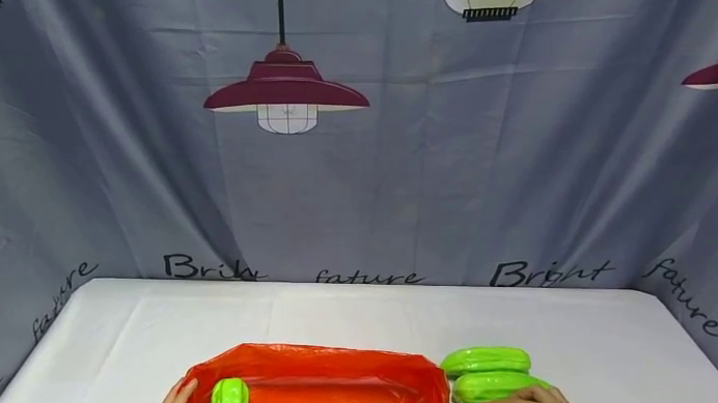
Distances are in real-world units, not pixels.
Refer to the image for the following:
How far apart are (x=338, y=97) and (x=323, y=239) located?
0.260m

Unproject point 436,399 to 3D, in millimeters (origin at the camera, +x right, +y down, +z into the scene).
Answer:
(89, 251, 535)

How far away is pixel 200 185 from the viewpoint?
2.318ft

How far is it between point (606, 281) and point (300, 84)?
2.118ft

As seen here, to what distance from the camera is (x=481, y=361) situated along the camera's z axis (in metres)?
0.646

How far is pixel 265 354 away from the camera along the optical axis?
0.590 metres

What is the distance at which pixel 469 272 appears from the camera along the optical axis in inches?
33.29

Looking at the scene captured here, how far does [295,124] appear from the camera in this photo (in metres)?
0.649

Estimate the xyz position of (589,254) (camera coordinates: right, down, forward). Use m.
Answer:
(0.381, 0.100, 0.828)

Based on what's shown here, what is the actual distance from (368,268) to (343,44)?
401 millimetres

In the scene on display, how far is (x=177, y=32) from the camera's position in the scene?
0.571m

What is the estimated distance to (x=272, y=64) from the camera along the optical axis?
0.607 metres

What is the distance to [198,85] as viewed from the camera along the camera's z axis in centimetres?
60.8

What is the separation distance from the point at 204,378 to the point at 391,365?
231 millimetres

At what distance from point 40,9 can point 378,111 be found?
39.9cm

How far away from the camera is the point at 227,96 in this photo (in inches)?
24.22

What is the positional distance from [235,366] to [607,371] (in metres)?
0.530

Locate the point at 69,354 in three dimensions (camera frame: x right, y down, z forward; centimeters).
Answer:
(-42.1, 24.4, 65.7)
